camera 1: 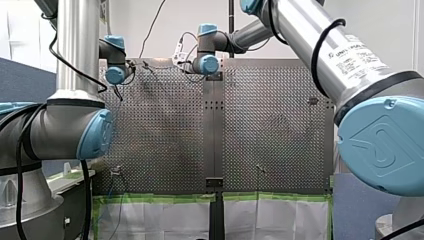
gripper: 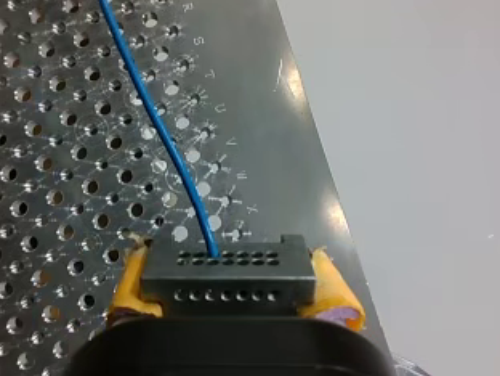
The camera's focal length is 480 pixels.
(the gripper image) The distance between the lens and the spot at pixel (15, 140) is 26.2 centimeters.
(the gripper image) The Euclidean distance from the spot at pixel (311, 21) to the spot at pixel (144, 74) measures 10.1 centimeters.
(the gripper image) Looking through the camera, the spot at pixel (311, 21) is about 28.6 centimeters away.
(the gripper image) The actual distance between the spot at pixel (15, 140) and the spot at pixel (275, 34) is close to 15.8 centimeters.
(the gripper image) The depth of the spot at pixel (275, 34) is 28.1 centimeters.
